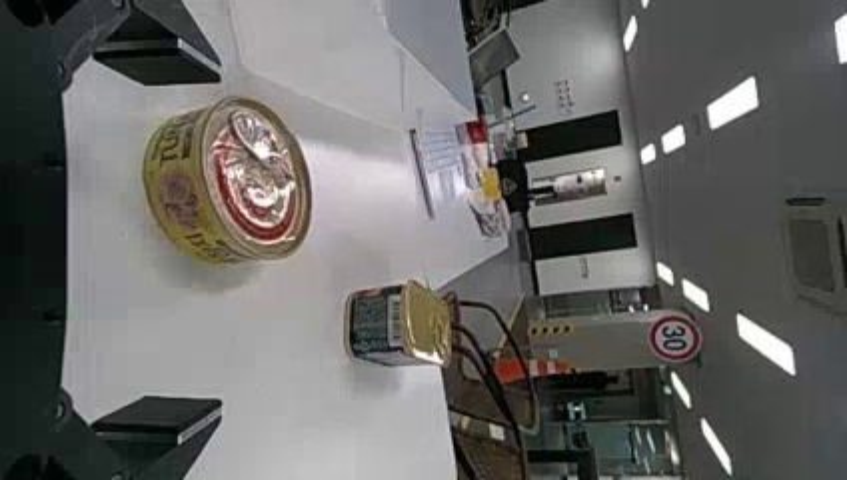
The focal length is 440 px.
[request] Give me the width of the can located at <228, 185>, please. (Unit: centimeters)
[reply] 8
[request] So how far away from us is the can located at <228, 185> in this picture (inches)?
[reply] 7
